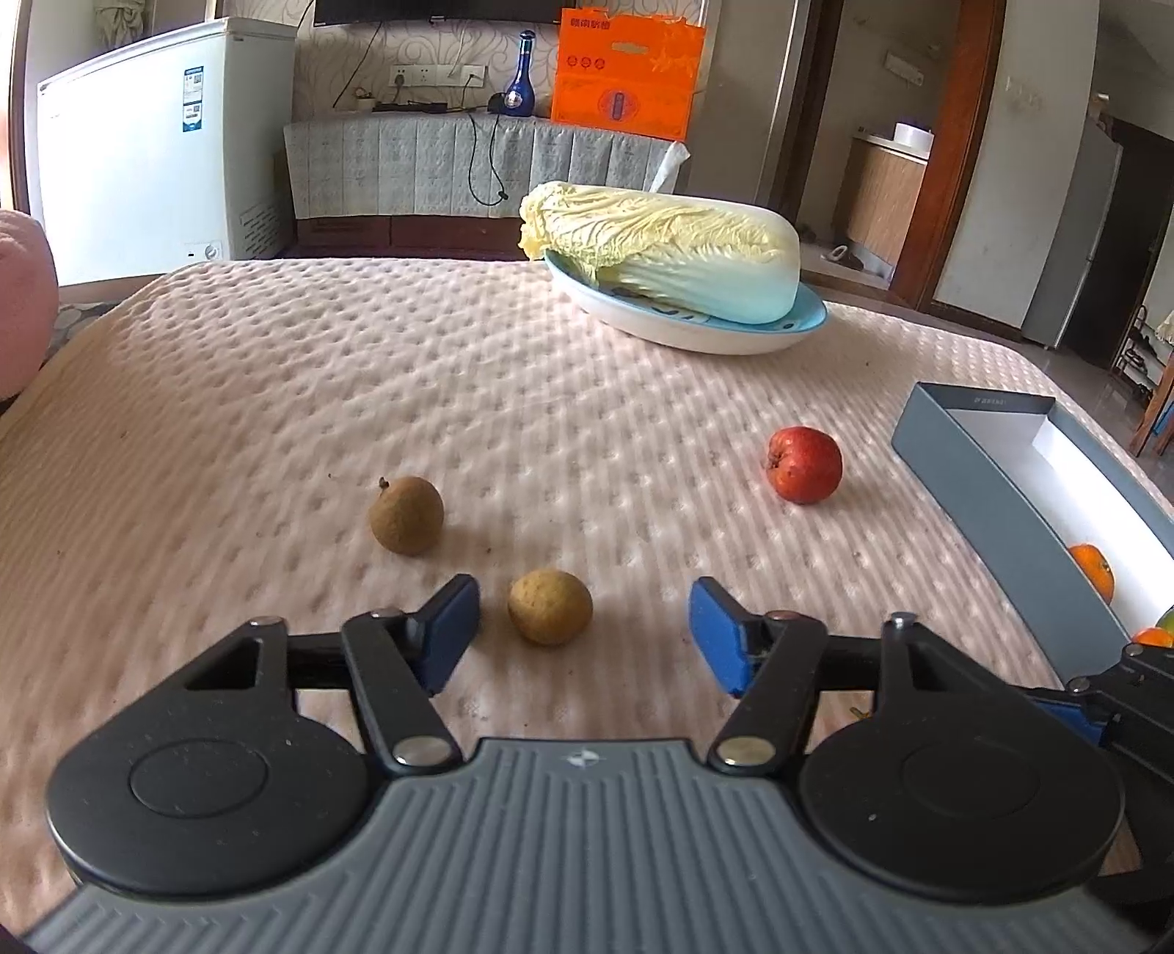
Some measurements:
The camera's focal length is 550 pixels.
Q: To remove the red fruit located at x=805, y=465 from the shot by discarding one half, right or left, which half goes?
A: Right.
Q: If the red fruit located at x=805, y=465 tows the yellowish-brown round fruit located at x=548, y=601 behind it, which way is the pair heading in the image, right or left?
A: Right.
